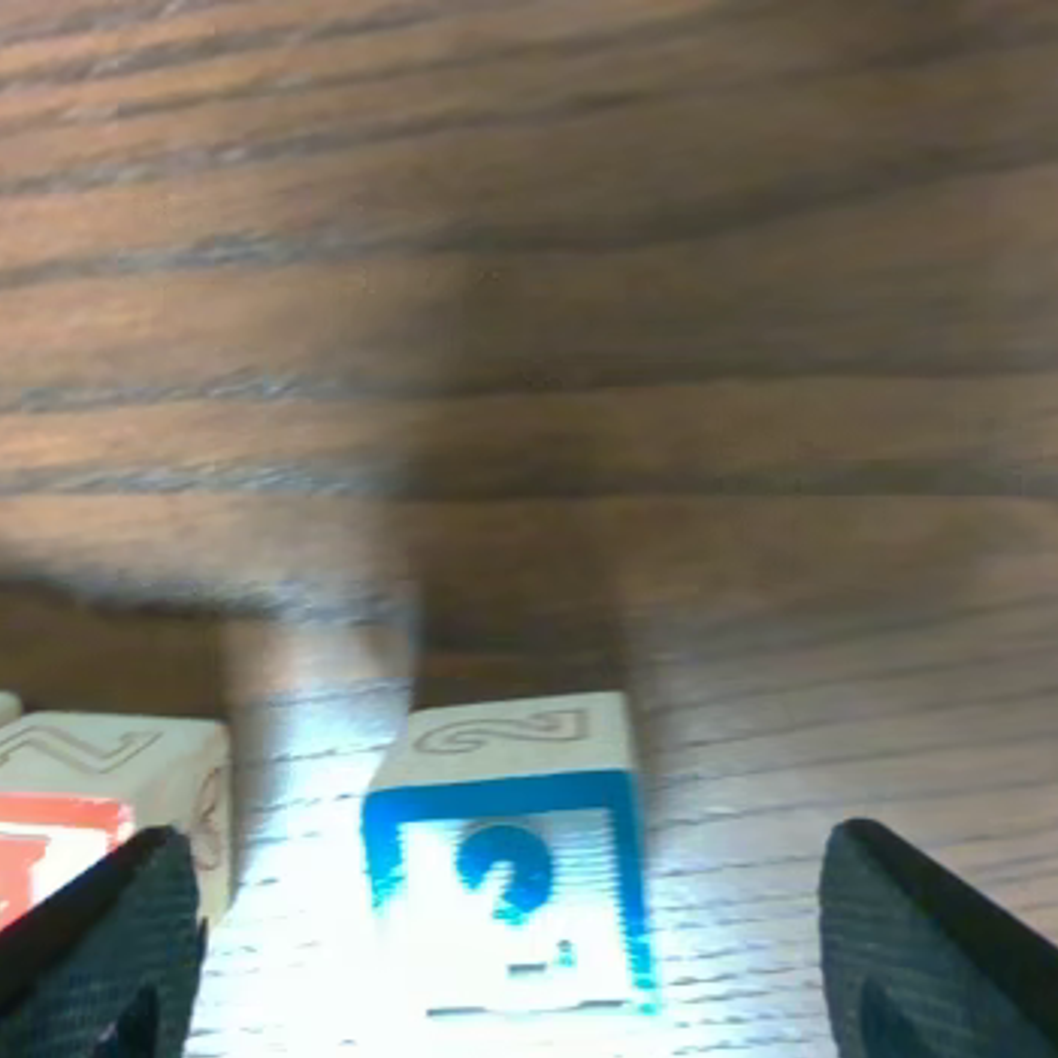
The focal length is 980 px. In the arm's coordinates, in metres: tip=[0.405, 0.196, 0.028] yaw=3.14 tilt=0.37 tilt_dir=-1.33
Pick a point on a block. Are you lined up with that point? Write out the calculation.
Block: pixel (500, 805)
Spot straight below the gripper: (501, 866)
Gap right in the image ~ 0.000 m
Gap up in the image ~ 0.007 m
Image right, in the arm's axes = (cos(yaw), sin(yaw)) = (cos(3.14), sin(3.14)) = (-1.000, 0.002)
Image up, in the arm's axes = (-sin(yaw), cos(yaw)) = (-0.002, -1.000)
Move = gap right * image right + gap up * image up = 0.000 * (-1.000, 0.002) + 0.007 * (-0.002, -1.000) = (0.000, -0.007) m
Target = tip + move = (0.405, 0.196) + (0.000, -0.007) = (0.405, 0.189) m
Length of the move = sqrt(0.000**2 + (-0.007)**2) = 0.007 m
Lined up (within 0.02 m)? 0.007 < 0.02, so yes
